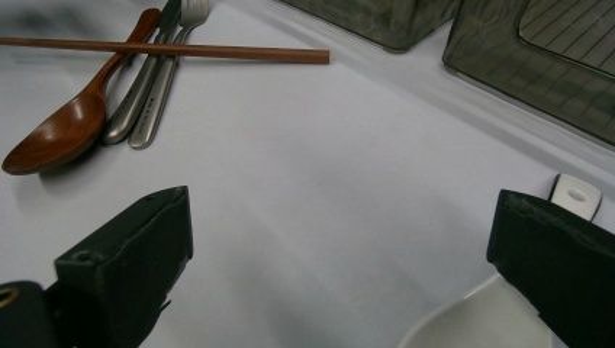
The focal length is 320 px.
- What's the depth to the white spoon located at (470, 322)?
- 105 mm
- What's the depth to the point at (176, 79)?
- 212 mm
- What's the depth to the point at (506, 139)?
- 158 mm
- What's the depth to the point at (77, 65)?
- 232 mm
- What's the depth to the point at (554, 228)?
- 66 mm
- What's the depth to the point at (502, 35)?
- 158 mm
